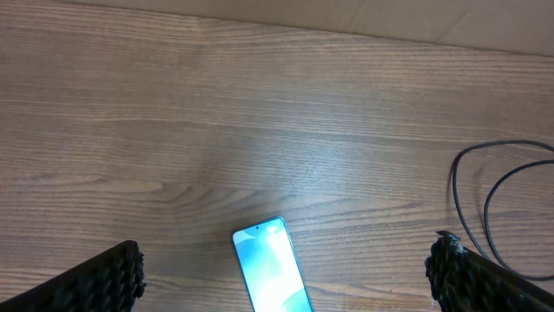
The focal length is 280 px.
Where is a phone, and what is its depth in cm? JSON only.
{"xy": [262, 243], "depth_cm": 38.5}
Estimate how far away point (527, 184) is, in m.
0.44
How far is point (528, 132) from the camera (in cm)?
45.1
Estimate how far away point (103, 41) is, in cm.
41.1
